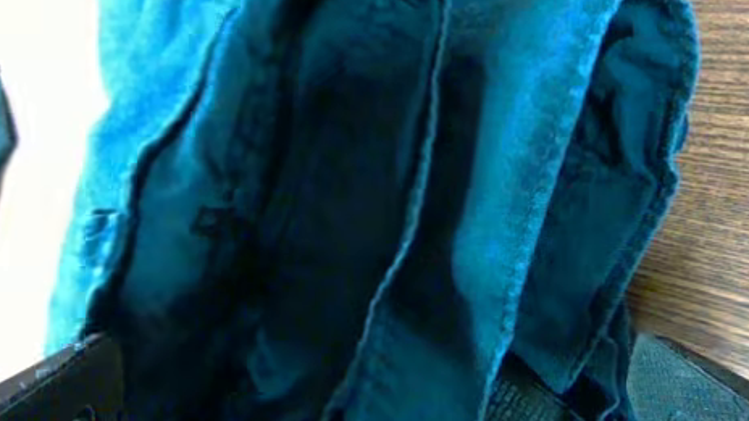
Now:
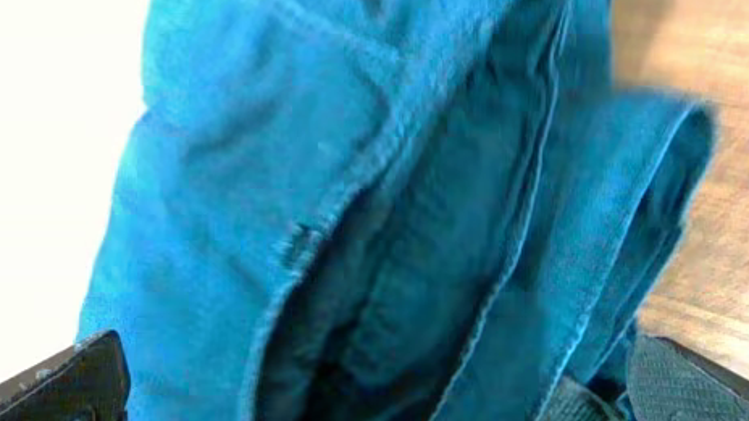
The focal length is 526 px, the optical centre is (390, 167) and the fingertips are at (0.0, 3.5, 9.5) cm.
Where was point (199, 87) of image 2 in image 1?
[123, 69]
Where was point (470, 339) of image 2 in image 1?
[359, 341]
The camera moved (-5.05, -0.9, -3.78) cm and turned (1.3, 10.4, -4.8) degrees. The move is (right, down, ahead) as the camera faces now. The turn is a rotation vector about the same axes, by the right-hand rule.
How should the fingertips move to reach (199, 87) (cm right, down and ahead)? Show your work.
Match in image 1: (123, 69)
Lens distortion: small
With the camera's turn undone = (123, 69) rotated by (-1.3, -10.4, 4.8) degrees = (1, 42)
Parallax in x = 1 - 199 = -198 px
Pixels from centre = 1 - 390 = -389 px
Depth = (focal length * move right - pixels from centre * move ahead) / parallax = (526 * (-5.05) - (-389) * (-3.78)) / (-198) = (-2656.3 - 1470.42) / (-198) = -4126.72 / (-198) = 20.8 cm
Right of the camera = (x - centre x) * depth / focal length = (199 - 390) * 20.8 / 526 = -7.6 cm
Down from the camera = (y - centre y) * depth / focal length = (87 - 167) * 20.8 / 526 = -3.2 cm
Offset = (right, down, depth) - fingertips = (-7.6, -3.2, 20.8) - (0.0, 3.5, 9.5) = (-7.6, -6.7, 11.3) cm
If I closed now, would that point be between the fingertips? no
